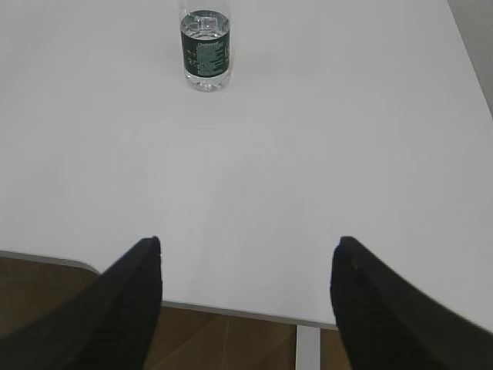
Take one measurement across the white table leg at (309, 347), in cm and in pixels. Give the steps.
Actual span ≈ 5.4 cm
Edges: (296, 347), (320, 347)
Span in pixels = 320 − 296 = 24 px
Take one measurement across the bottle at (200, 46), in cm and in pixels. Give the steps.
Actual span ≈ 5.6 cm
Edges: (182, 46), (229, 46)
Span in pixels = 229 − 182 = 47 px
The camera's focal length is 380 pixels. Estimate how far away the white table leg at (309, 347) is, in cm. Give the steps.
Distance from the camera = focal length × actual span ÷ span in pixels = 380 × 5.4 ÷ 24 = 85.5 cm
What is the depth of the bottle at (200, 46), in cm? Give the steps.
Distance from the camera = focal length × actual span ÷ span in pixels = 380 × 5.6 ÷ 47 = 45.3 cm
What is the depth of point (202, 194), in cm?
39.8
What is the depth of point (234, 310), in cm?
33.0
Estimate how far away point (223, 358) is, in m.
0.903
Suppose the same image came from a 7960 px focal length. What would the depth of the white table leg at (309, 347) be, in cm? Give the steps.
Distance from the camera = focal length × actual span ÷ span in pixels = 7960 × 5.4 ÷ 24 = 1791.0 cm
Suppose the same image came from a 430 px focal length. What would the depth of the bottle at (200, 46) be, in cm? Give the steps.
Distance from the camera = focal length × actual span ÷ span in pixels = 430 × 5.6 ÷ 47 = 51.2 cm
